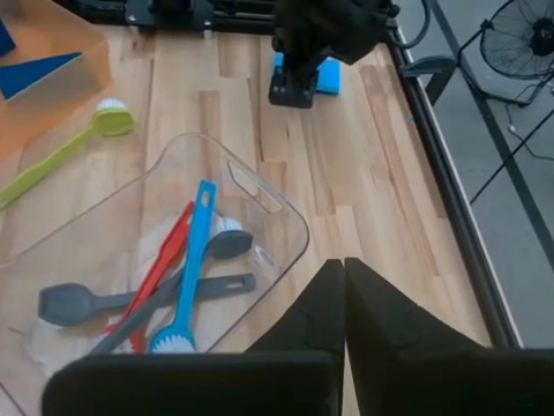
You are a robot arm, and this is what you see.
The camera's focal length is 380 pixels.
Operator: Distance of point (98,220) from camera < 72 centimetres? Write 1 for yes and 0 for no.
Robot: 1
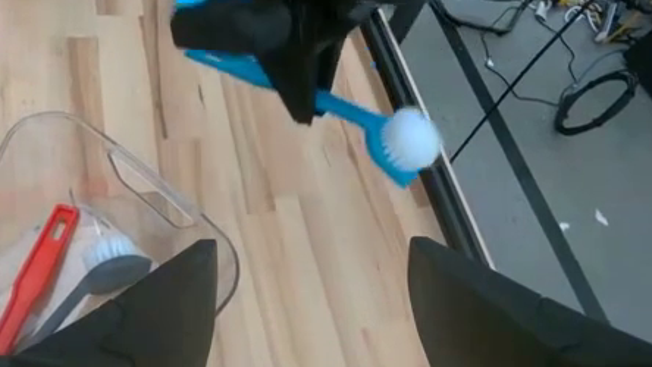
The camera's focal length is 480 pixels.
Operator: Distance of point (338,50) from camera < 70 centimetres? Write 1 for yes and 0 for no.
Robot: 1
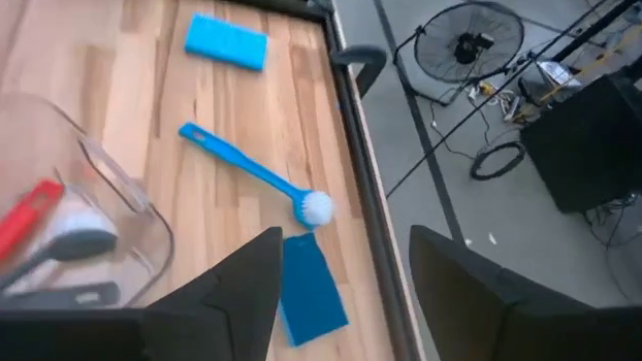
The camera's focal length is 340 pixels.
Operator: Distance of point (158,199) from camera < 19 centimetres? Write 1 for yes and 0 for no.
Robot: 0
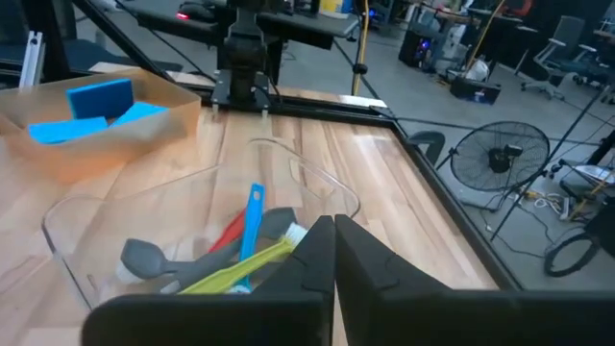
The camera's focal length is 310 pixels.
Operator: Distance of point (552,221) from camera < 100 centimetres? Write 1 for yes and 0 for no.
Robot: 0
